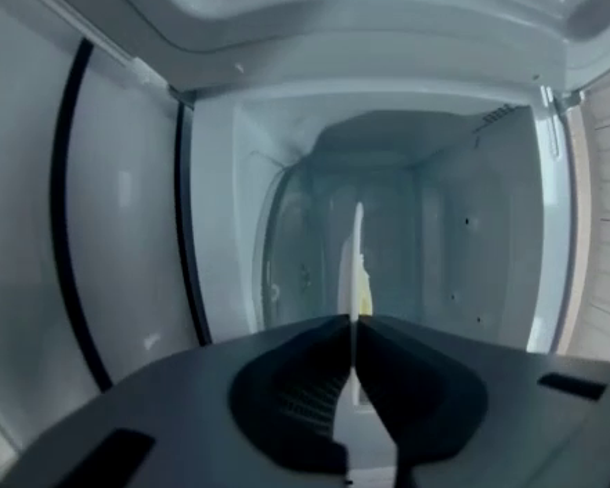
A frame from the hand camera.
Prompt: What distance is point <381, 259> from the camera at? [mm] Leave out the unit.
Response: 325

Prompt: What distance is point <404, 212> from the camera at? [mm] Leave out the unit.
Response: 301

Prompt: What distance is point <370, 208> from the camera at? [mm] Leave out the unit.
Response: 309

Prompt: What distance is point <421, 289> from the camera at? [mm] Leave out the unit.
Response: 320

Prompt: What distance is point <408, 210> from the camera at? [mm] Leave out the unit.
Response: 299

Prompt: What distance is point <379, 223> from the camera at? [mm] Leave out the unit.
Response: 312

